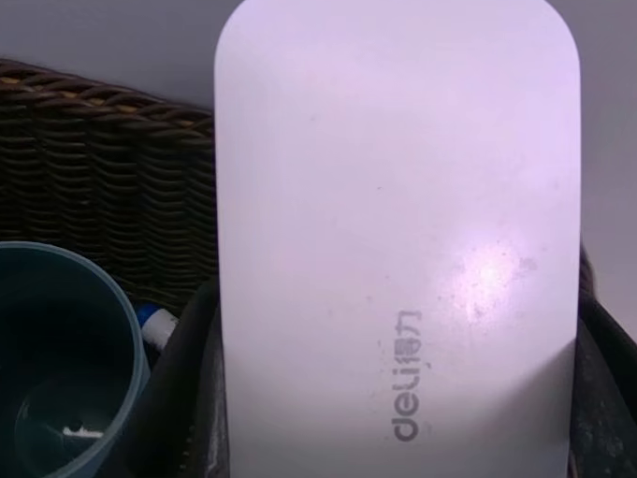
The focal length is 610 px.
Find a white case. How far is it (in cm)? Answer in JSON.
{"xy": [398, 81], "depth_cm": 10.7}
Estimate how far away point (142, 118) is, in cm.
21.5
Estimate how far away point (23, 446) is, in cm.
25.2
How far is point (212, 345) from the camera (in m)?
0.111
